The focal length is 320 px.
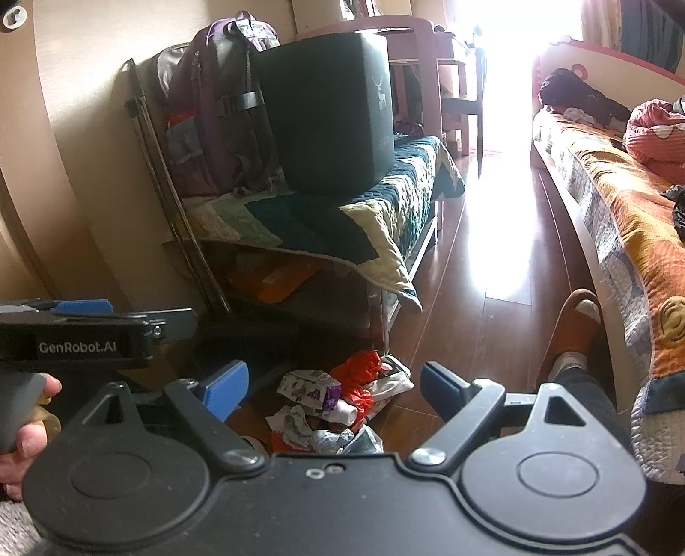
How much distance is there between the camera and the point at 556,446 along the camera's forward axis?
0.172 ft

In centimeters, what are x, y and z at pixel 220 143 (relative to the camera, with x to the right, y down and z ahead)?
(-26.5, -33.8, 64.1)

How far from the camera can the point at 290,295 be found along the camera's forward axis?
0.880 m

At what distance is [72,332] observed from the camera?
0.099 m

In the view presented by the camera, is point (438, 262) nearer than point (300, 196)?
No

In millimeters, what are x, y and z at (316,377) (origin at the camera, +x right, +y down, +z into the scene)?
(-44, 187, 677)

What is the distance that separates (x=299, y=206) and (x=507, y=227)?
3.330 ft

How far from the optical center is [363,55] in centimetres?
45.6

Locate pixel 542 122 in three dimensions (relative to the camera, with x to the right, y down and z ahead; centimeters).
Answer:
(113.1, -93.0, 130.1)

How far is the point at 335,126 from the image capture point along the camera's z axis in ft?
1.818

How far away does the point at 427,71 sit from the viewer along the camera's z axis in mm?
837

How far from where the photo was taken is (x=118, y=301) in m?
0.571

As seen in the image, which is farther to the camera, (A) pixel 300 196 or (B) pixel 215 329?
(B) pixel 215 329

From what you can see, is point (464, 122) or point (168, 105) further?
point (464, 122)

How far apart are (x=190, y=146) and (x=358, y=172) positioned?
1.313ft

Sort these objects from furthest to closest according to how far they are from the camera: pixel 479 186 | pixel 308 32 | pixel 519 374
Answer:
pixel 479 186, pixel 308 32, pixel 519 374

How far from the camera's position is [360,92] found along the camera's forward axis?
502mm

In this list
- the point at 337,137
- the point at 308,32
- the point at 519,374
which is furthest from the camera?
the point at 308,32

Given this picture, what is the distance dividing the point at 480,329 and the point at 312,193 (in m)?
0.580

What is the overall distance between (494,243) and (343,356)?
77.1 cm

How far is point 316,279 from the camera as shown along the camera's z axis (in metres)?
0.910

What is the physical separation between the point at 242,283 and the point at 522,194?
4.816 feet

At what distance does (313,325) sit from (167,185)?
51.2 centimetres
